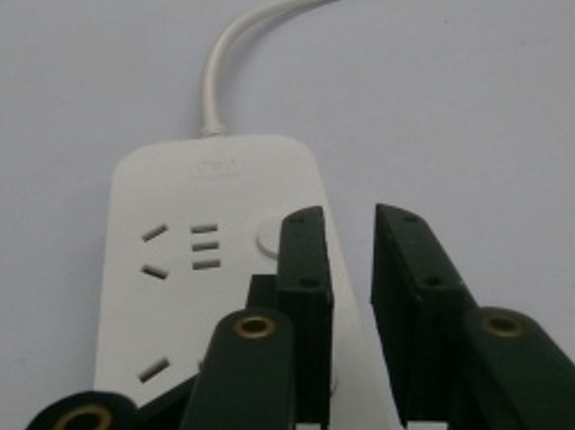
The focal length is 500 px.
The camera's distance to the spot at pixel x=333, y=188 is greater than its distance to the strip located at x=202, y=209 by 4.9 cm.
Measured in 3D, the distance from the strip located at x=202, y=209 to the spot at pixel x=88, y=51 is 15.1 cm.
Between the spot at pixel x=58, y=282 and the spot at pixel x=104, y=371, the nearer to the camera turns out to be the spot at pixel x=104, y=371.
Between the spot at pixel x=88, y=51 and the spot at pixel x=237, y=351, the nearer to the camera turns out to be the spot at pixel x=237, y=351.
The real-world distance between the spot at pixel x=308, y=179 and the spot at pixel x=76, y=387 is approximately 9.4 cm.
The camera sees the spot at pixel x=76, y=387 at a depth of 14.6 cm.
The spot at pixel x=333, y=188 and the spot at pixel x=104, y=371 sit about 11.4 cm from each other.
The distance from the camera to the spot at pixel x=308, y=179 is 16.1 cm.
